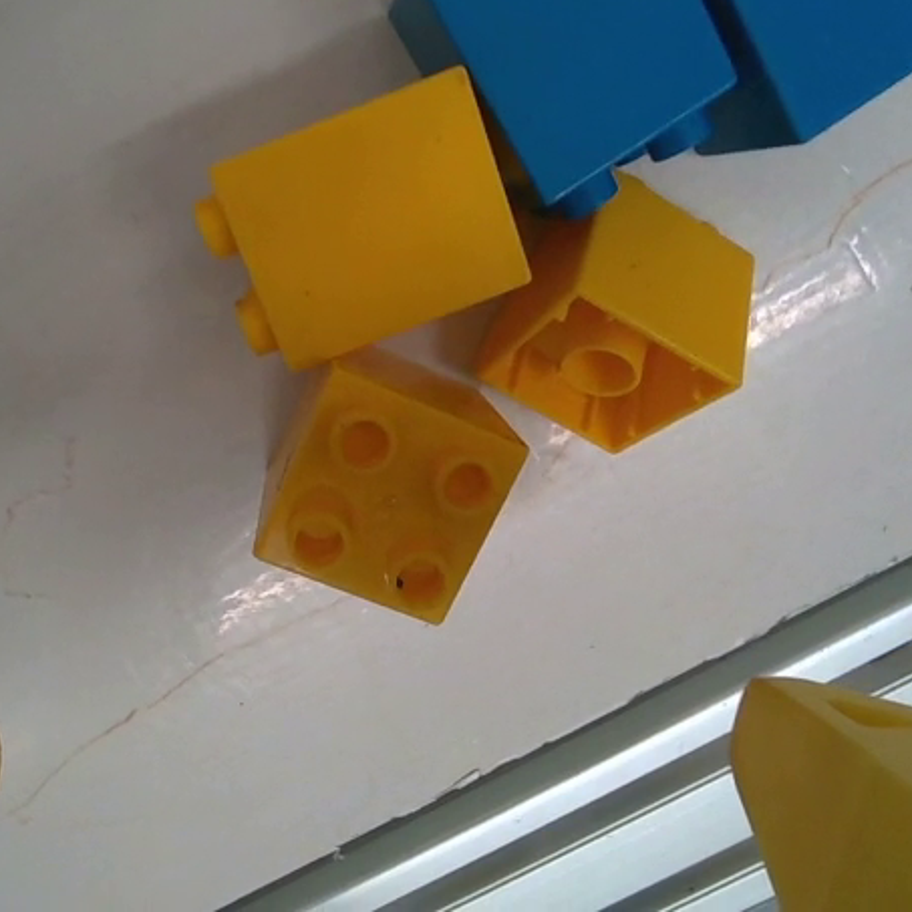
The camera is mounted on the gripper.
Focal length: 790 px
If you crop this photo a little at a time from the top edge, which of the yellow lego at (369, 222) or the blue lego at (592, 51) gets cut off first?
A) the blue lego
B) the yellow lego
-> A
Suppose you stand behind the camera facing the same way. Which shoulder, right or left, is the orange-yellow lego at (623, 337) closer to?
A) left
B) right
-> B
If a banner gradually covered the image from the bottom up, which of the yellow lego at (369, 222) or the blue lego at (592, 51) would be hidden first?
A) the yellow lego
B) the blue lego
-> A
